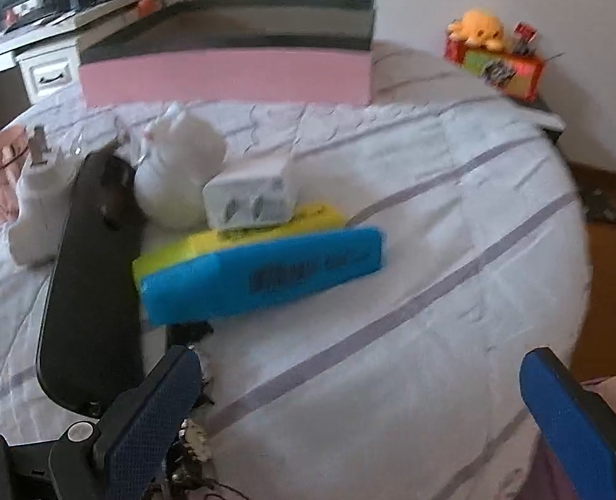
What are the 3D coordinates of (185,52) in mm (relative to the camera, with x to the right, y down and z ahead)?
(-106, -161, 274)

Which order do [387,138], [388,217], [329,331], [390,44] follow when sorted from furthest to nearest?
[390,44] → [387,138] → [388,217] → [329,331]

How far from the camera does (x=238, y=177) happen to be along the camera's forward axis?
0.543 ft

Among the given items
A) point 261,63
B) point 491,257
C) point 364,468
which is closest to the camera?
point 364,468

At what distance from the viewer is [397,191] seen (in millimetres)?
205

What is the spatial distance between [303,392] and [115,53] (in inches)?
12.73

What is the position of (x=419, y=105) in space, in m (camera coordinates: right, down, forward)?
(0.089, -0.119, 0.289)

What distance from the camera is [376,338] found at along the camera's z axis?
141 millimetres

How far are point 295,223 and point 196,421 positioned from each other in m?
0.097

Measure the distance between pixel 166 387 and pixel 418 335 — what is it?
0.095 m

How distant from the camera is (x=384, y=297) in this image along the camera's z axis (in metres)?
0.154

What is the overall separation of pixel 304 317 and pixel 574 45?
1.569 m

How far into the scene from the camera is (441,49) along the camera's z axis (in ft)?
3.933

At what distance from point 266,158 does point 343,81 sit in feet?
0.399

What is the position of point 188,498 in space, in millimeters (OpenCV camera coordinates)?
(-41, 80, 101)

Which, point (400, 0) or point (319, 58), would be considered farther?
point (400, 0)

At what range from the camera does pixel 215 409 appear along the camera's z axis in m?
0.122

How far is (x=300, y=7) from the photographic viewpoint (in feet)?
1.405

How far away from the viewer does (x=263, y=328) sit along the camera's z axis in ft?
0.478

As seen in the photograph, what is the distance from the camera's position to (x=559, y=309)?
0.148 m

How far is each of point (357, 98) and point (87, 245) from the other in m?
0.226

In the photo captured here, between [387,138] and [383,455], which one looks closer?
[383,455]

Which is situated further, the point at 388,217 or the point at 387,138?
the point at 387,138
